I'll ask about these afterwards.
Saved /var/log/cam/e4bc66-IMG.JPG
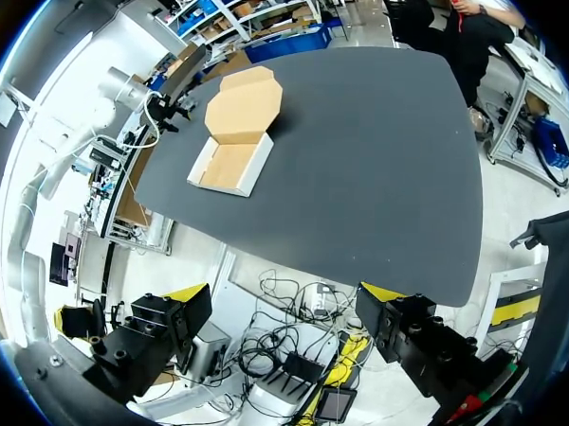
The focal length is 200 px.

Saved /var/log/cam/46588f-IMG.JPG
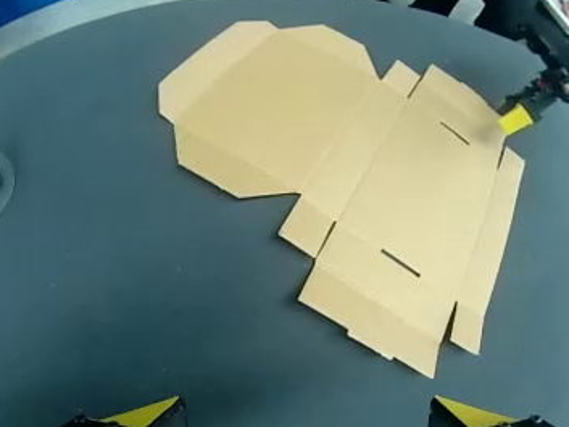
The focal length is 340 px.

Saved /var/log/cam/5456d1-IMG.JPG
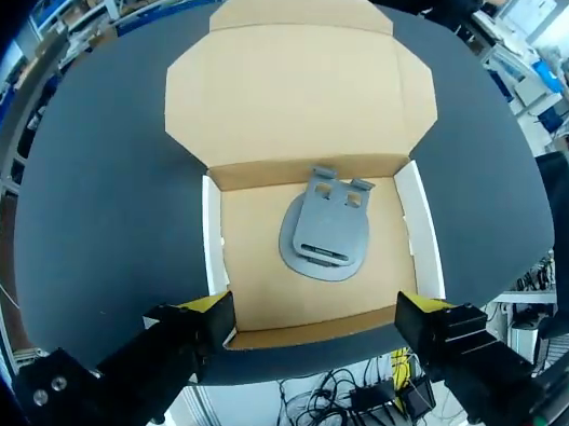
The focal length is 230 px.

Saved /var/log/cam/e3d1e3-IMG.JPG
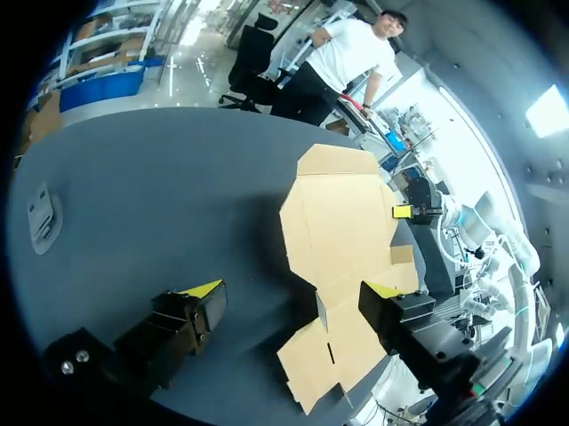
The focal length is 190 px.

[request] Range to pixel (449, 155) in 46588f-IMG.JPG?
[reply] 35.7 centimetres
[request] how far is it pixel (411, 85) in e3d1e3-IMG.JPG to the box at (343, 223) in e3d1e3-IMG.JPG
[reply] 489.2 centimetres
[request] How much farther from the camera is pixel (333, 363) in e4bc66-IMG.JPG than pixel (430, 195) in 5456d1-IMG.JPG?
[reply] 54.2 centimetres
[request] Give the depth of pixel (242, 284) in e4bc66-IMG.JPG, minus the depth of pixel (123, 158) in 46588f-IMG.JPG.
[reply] 92.7 centimetres
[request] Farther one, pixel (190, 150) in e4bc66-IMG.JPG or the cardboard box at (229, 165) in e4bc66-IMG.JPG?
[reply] pixel (190, 150) in e4bc66-IMG.JPG
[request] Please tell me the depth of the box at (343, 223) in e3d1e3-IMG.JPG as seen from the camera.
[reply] 25.2 centimetres
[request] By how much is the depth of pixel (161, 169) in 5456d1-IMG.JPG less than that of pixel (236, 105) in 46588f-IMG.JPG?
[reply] 9.2 centimetres
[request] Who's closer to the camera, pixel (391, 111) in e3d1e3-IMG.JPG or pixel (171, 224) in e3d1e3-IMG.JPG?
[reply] pixel (171, 224) in e3d1e3-IMG.JPG
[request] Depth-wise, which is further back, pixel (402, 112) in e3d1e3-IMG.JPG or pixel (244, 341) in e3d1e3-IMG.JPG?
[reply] pixel (402, 112) in e3d1e3-IMG.JPG
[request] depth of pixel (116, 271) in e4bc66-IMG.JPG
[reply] 220.0 centimetres
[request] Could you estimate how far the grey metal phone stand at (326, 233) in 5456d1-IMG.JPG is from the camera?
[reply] 20.2 centimetres
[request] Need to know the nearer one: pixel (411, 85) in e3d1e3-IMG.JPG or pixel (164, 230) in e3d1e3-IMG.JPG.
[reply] pixel (164, 230) in e3d1e3-IMG.JPG
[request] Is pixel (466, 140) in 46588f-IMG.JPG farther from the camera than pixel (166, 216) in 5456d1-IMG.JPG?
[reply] yep
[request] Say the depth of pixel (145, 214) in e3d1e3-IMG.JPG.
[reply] 18.6 centimetres
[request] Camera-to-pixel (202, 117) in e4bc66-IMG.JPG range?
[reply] 66.0 centimetres
